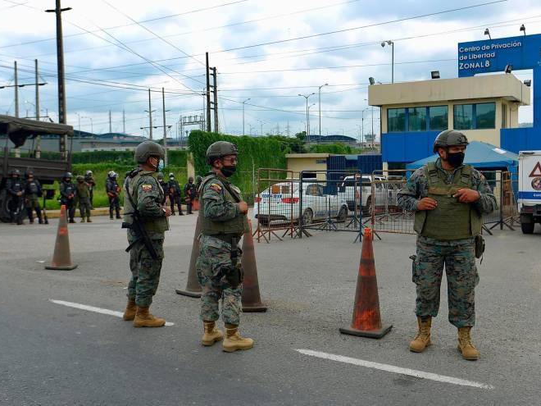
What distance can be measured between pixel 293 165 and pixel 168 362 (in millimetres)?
40169

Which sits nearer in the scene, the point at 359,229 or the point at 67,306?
the point at 67,306

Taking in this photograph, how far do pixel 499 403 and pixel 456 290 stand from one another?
1.22 m

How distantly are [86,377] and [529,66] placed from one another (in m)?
33.7

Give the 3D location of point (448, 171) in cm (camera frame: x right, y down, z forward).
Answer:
(157, -28, 524)

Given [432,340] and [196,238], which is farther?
[196,238]

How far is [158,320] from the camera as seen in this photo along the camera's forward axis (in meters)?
6.21

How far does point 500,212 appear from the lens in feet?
57.3

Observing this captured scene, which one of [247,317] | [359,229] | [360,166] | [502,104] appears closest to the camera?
[247,317]

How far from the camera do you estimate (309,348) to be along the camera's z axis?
5.43 m

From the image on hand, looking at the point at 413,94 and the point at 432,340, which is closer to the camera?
the point at 432,340

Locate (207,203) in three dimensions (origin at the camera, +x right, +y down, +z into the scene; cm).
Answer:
(-55, 1, 528)

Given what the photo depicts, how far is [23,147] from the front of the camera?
1970cm

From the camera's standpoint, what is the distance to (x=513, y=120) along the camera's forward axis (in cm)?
3435

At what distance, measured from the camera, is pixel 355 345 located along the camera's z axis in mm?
5528

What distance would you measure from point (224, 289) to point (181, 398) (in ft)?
4.18

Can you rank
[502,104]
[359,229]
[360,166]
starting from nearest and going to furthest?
[359,229] → [502,104] → [360,166]

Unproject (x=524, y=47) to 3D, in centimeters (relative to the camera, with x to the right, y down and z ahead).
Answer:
(1424, -870, 3322)

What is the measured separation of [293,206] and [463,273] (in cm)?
1079

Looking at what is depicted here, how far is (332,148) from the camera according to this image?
189 ft

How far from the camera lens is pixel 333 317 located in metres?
6.68

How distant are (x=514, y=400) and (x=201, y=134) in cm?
2992

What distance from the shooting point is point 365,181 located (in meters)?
15.5
